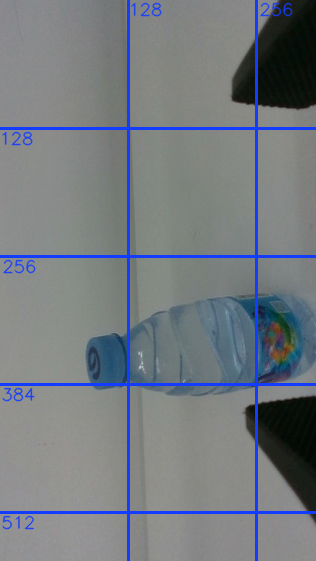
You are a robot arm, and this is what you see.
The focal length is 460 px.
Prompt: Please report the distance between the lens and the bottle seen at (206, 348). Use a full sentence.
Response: From the lens, the bottle seen at (206, 348) is about 0.289 meters away.

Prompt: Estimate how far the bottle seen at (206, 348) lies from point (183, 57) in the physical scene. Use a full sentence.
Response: Going straight from point (183, 57) to the bottle seen at (206, 348) covers 0.328 meters.

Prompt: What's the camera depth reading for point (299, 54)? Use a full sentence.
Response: The depth of point (299, 54) is 0.090 meters.

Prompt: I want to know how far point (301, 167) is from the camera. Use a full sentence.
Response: Judging by eye, point (301, 167) is 0.339 meters from the camera.

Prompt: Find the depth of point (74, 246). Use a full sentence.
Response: Along the camera's viewing axis, point (74, 246) is 0.612 meters out.

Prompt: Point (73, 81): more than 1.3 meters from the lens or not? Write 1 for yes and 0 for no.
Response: 0

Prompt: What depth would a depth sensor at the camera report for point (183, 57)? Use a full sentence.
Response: Point (183, 57) lies at roughly 0.474 meters from the camera.

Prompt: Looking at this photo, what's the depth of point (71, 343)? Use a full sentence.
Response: The estimated depth of point (71, 343) from the camera is 0.610 meters.

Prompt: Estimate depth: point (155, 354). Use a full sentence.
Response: From where the picture was taken, point (155, 354) is about 0.284 meters away.

